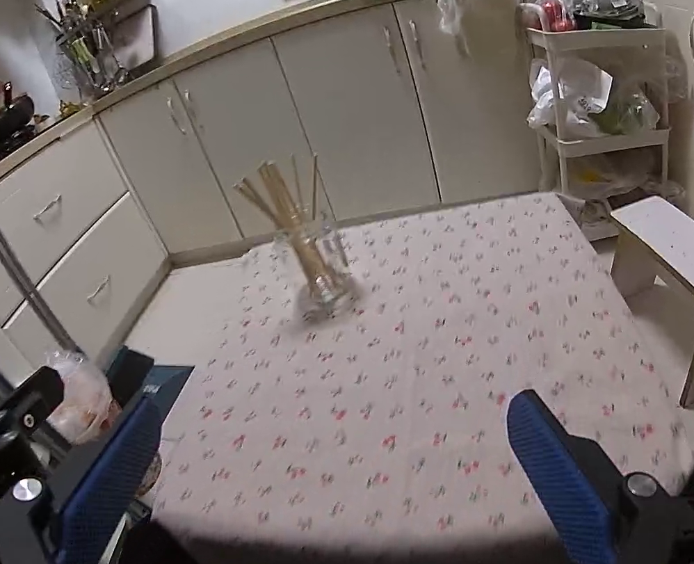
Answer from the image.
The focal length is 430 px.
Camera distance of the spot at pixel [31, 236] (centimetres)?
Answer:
~106.2 centimeters
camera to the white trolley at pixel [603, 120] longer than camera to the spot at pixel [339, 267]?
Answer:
yes
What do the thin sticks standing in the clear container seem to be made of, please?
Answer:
They seem to be made of wood or bamboo.
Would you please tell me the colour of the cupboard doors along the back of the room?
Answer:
The cupboard doors are off-white.
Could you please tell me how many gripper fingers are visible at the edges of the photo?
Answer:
Two gripper fingers.
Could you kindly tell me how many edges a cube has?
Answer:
A cube has twelve edges.
